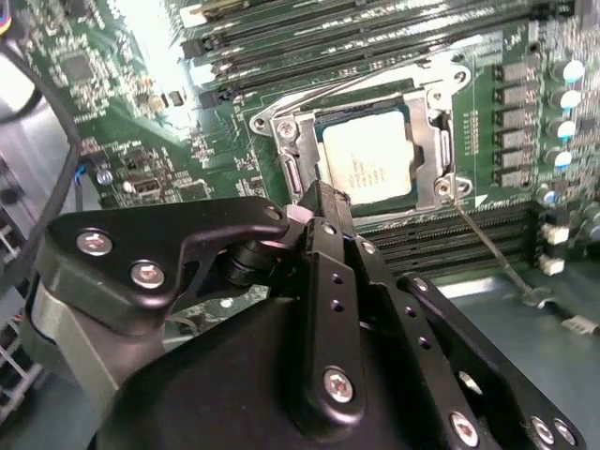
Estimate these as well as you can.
Say the depth of the green motherboard at (104, 94). Round it. 7 in
Say the depth of the point at (217, 127). Round it. 7 in
Say the depth of the point at (432, 29). Round it. 6 in
Say the depth of the point at (367, 152). Round it. 7 in
Say the depth of the point at (587, 71). Round it. 7 in
Say the depth of the point at (500, 181). Round it. 7 in
